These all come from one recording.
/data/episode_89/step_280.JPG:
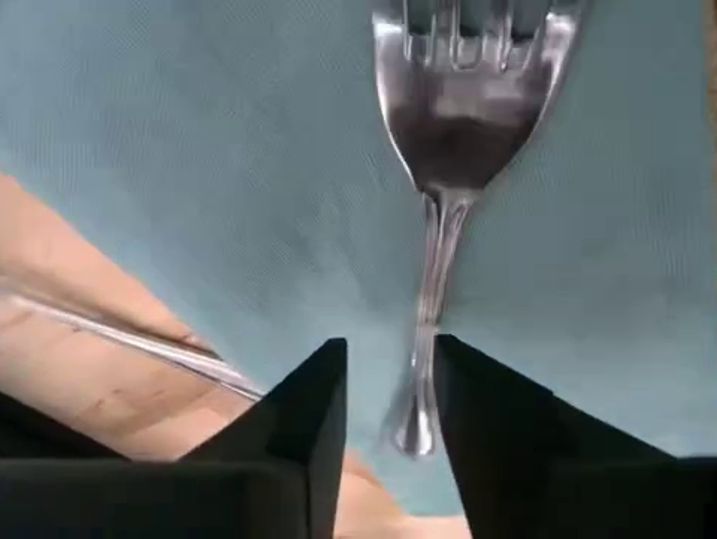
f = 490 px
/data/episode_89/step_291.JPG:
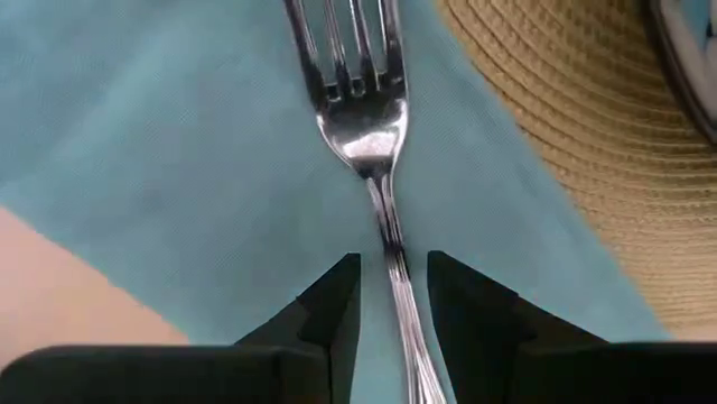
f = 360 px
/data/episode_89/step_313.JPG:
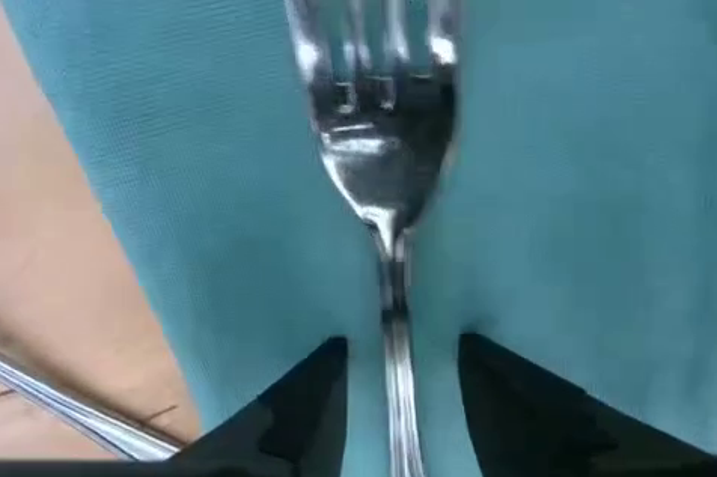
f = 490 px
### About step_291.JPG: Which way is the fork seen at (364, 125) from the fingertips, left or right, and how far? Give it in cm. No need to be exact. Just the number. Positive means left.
1

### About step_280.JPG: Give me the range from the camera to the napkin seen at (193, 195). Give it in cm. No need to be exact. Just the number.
11

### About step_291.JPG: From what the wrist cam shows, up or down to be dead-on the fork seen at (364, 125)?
up

